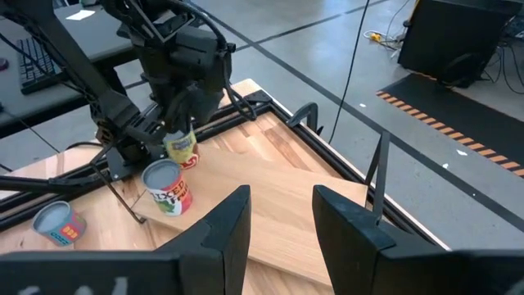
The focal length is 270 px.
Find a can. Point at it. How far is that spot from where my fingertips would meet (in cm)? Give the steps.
Where the fingertips would meet: pixel (285, 195), depth ≈ 10.9 cm
Can: pixel (162, 179), depth ≈ 44.3 cm
Ahead = object depth − fingertip depth = 44.3 − 10.9 = 33.4 cm
Right of the fingertips ≈ -17.2 cm
Down from the fingertips ≈ 3.2 cm
Straight-line distance = √(ahead² + right² + down²) = √(33.4² + (-17.2)² + 3.2²) = 37.7 cm
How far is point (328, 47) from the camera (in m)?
2.884
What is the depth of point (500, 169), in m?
1.570
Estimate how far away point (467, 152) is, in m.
1.679
